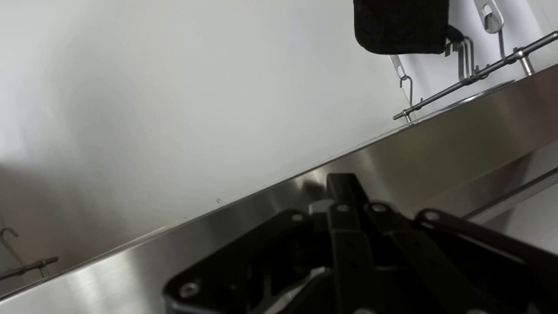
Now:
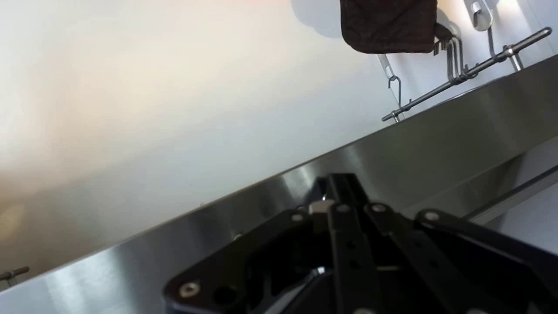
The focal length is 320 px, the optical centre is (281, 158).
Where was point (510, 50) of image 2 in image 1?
[520, 53]
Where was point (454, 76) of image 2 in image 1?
[465, 76]
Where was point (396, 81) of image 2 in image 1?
[407, 80]
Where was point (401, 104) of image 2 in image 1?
[412, 103]
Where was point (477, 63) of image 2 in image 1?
[487, 65]
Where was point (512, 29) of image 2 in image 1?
[523, 31]
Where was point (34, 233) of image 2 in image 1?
[62, 225]
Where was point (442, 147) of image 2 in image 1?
[451, 149]
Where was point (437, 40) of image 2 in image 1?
[448, 41]
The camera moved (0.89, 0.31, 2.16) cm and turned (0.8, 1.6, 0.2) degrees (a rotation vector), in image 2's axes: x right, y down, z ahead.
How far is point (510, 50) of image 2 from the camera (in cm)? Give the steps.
Match in image 1: (520, 53)
Lens distortion: small
Without the rotation = (520, 53) rotated by (-0.8, -1.6, -0.2) degrees = (505, 59)
Parallax in y = 59 - 50 = 9 px, too small to triangulate
Depth by eye ≈ 38.5 cm
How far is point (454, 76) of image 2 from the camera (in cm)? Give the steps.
Match in image 1: (465, 76)
Lens distortion: small
Without the rotation = (465, 76) rotated by (-0.8, -1.6, -0.2) degrees = (452, 81)
Parallax in y = 81 - 76 = 5 px, too small to triangulate
Depth by eye ≈ 48.2 cm
